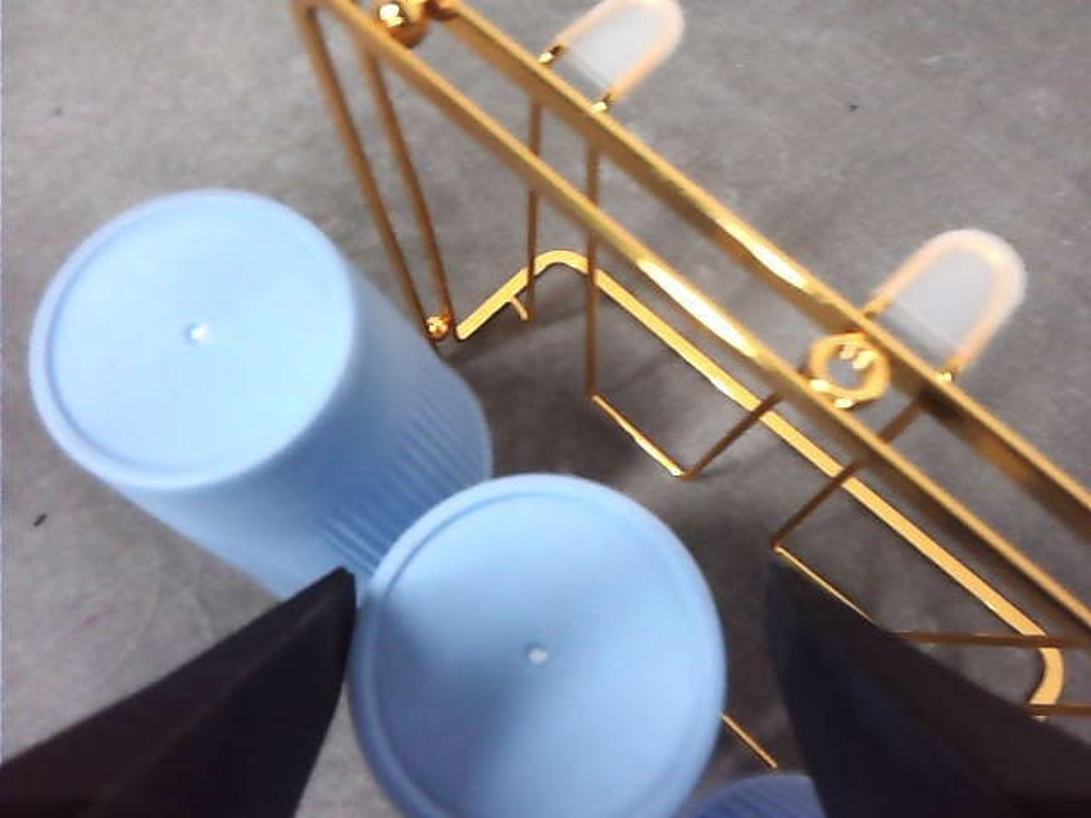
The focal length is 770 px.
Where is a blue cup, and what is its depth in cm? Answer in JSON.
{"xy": [536, 665], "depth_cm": 11.7}
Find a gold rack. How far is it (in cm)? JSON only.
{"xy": [387, 33], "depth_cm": 13.3}
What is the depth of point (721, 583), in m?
0.262
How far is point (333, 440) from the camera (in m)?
0.135
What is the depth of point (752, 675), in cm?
25.2
